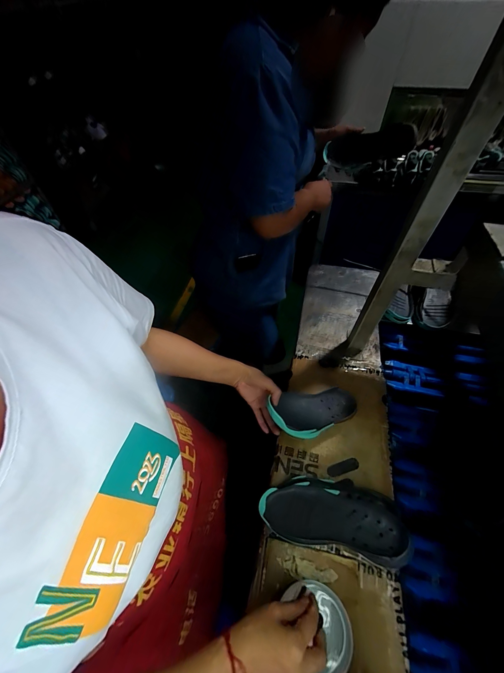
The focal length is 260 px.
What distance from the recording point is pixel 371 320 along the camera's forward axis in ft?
2.21

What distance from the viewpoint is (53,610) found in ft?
0.54

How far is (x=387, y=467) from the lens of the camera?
0.57 metres

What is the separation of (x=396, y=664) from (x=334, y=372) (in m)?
0.51

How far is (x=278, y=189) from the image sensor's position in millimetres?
544

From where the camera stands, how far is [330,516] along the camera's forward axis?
479 millimetres

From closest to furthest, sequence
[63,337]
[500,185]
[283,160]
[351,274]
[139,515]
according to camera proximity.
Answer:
[63,337], [139,515], [283,160], [351,274], [500,185]

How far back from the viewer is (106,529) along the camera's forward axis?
7.93 inches

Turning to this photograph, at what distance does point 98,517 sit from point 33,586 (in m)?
0.04

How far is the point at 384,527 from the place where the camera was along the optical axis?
0.45 metres

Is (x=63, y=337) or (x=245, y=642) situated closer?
(x=63, y=337)

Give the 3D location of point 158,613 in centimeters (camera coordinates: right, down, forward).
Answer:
(-13.6, 40.3, 38.1)

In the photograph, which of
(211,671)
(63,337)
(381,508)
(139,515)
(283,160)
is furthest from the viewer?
(283,160)

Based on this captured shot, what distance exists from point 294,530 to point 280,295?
0.64 metres

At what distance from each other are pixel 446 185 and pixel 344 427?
19.52 inches

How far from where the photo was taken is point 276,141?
1.704 ft

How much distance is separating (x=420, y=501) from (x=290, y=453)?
0.968ft

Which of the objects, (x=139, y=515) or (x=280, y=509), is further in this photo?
(x=280, y=509)

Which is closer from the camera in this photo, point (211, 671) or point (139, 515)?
point (139, 515)

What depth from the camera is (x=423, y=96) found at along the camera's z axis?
4.316ft

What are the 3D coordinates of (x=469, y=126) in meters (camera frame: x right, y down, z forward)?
(0.267, -0.258, 0.322)

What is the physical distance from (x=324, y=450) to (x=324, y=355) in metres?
0.26

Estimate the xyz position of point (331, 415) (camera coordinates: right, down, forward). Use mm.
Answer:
(178, 177, 586)
